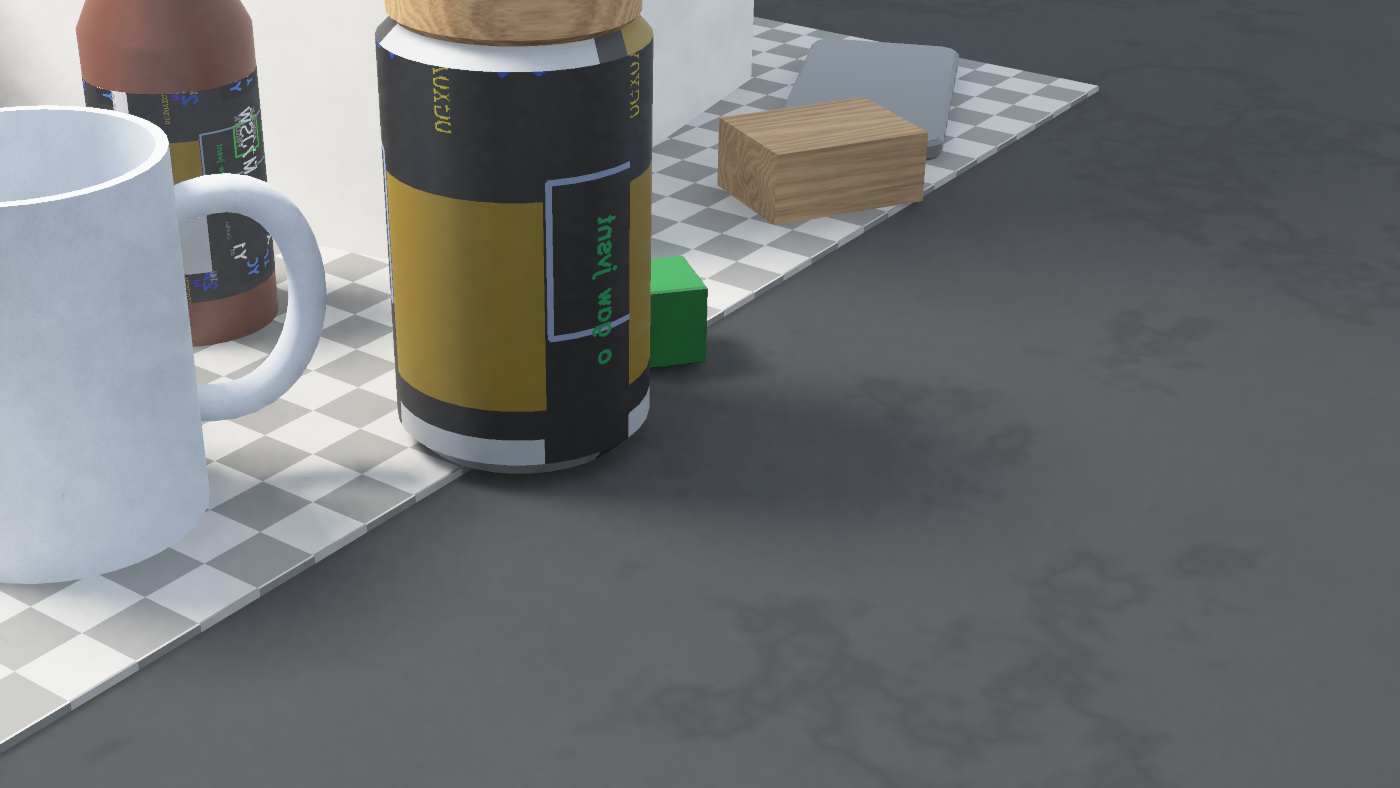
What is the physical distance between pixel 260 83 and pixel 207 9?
94 millimetres

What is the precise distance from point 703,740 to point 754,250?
0.279m

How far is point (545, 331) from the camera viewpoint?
0.471 m

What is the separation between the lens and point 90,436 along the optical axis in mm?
430

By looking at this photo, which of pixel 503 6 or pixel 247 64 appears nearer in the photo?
pixel 503 6

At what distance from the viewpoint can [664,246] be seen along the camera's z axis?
645mm

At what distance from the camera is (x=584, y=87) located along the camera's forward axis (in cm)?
44.5

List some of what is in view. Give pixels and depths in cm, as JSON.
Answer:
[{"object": "mug", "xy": [116, 340], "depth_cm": 42.5}]

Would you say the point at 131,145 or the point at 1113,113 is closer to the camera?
the point at 131,145

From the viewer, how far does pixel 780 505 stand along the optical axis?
488 millimetres

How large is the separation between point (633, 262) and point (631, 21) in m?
0.064

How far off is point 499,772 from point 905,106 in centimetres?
45.5

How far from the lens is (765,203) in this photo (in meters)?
0.668

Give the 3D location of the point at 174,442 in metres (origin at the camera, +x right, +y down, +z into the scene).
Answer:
(-0.132, 0.012, 0.451)

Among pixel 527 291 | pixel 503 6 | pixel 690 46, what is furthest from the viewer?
pixel 690 46

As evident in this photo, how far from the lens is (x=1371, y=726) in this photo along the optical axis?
0.407 meters

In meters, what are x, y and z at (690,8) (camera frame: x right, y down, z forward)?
(-0.004, -0.161, 0.747)

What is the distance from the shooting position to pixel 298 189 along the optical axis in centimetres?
63.2
